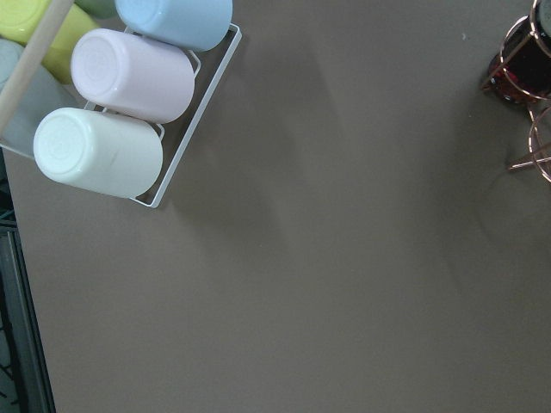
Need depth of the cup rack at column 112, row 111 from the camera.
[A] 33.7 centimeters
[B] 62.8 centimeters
[A] 33.7 centimeters
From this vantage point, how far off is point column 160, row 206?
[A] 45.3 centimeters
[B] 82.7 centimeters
[A] 45.3 centimeters
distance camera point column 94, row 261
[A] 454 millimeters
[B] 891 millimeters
[A] 454 millimeters
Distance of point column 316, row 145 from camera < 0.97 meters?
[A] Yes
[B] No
[A] Yes
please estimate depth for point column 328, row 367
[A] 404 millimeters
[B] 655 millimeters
[A] 404 millimeters
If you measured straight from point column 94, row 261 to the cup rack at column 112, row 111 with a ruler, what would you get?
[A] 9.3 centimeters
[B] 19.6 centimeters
[B] 19.6 centimeters
